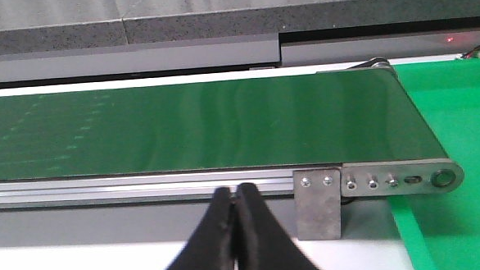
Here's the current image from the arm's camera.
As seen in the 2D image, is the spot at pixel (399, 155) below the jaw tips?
No.
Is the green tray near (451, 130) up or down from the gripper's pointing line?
Go down.
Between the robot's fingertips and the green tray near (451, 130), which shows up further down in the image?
In the image, the robot's fingertips appear further down.
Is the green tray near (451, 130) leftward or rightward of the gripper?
Easy: right.
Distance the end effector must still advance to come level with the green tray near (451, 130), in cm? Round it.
Something like 29 cm.
